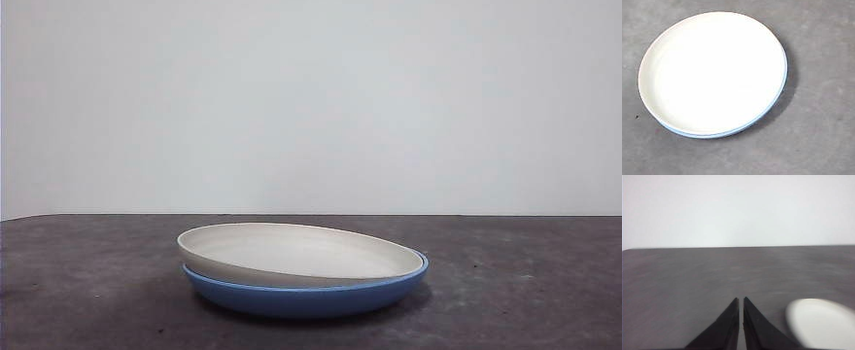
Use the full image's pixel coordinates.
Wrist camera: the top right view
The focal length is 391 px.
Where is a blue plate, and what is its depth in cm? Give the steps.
Location: (771, 99)
Endpoints: (662, 125), (762, 24)
Size in the image = √((762 - 662)² + (125 - 24)²) = 142 px
Physical size ≈ 19.9 cm
Depth = focal length × physical size / size in the image = 391 × 19.9 / 142 = 54.8 cm
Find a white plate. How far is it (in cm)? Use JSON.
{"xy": [711, 71], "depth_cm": 54.8}
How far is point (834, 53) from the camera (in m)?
0.537
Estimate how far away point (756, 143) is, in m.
0.490
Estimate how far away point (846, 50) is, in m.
0.535
